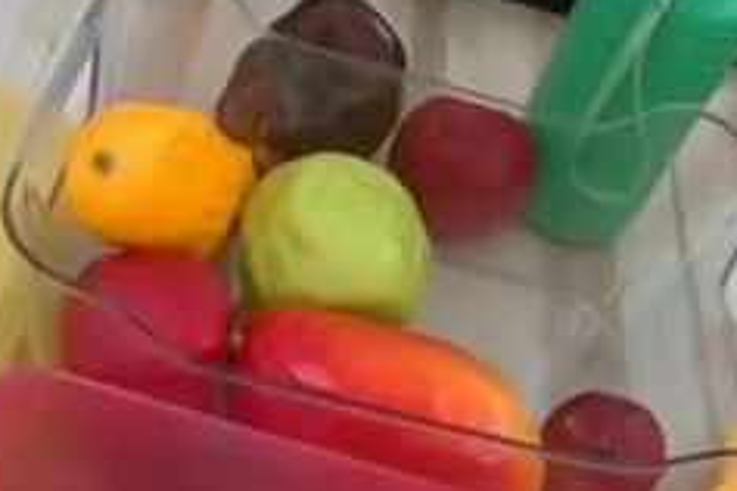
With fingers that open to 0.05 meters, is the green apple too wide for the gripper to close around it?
Yes

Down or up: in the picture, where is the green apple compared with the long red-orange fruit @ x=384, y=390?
Up

